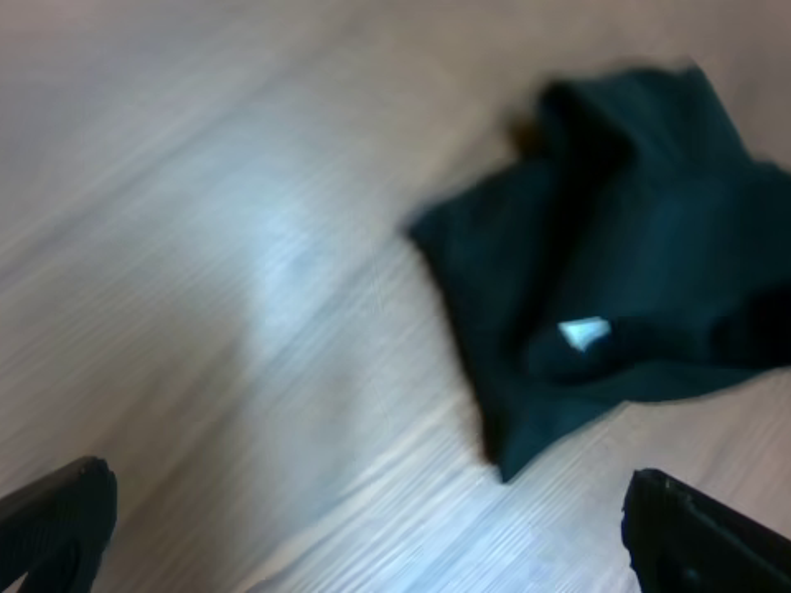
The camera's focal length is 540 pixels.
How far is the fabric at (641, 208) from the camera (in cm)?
28.4
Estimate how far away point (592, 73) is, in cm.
36.1
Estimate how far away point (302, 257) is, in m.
0.311
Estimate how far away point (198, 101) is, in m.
0.299
